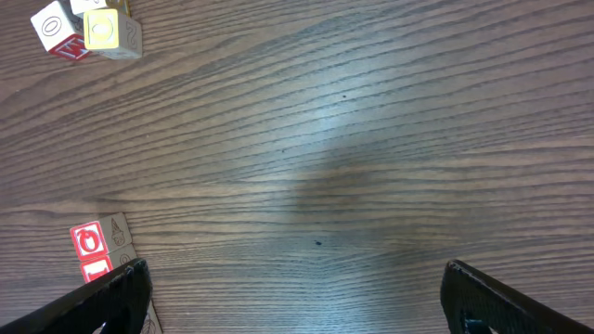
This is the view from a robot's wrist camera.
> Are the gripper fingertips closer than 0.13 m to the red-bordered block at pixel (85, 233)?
Nope
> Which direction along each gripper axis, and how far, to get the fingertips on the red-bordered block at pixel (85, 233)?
Left by 0.175 m; down by 0.084 m; forward by 0.130 m
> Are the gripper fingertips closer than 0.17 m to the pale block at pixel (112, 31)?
Nope
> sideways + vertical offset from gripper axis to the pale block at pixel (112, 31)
Left by 0.142 m; up by 0.070 m
